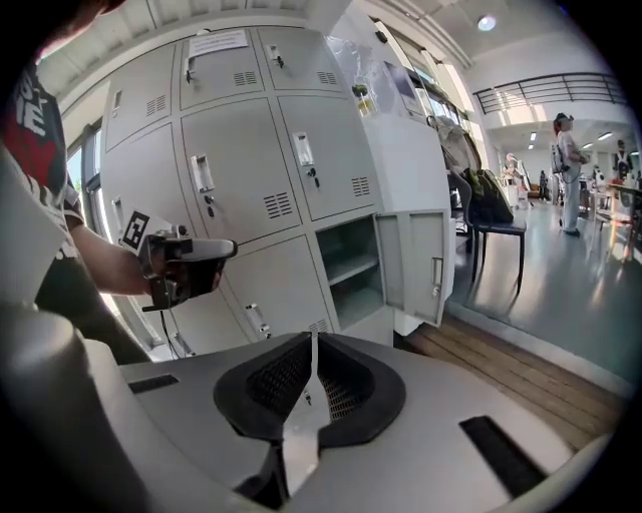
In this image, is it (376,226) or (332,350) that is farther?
(376,226)

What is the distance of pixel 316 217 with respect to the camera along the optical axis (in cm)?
45.1

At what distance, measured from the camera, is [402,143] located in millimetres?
475

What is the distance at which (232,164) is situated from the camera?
0.334 m

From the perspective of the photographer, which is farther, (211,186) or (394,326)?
(394,326)

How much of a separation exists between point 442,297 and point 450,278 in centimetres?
54.2

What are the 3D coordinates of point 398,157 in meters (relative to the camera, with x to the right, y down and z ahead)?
(0.306, -0.387, 0.484)

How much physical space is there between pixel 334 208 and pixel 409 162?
0.398m

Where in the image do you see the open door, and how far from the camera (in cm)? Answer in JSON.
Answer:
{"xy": [421, 264], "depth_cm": 44.3}

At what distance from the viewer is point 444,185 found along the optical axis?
2.033ft

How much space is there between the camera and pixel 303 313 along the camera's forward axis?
1.639ft

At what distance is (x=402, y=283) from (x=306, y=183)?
1.627 ft

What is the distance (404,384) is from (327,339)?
0.056 meters

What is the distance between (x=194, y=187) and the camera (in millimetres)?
309

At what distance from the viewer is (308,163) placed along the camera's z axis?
407 millimetres

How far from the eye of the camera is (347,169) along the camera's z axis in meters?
0.456

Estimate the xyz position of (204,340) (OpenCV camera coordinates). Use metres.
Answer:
(-0.370, 0.265, 0.385)

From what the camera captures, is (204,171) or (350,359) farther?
(204,171)
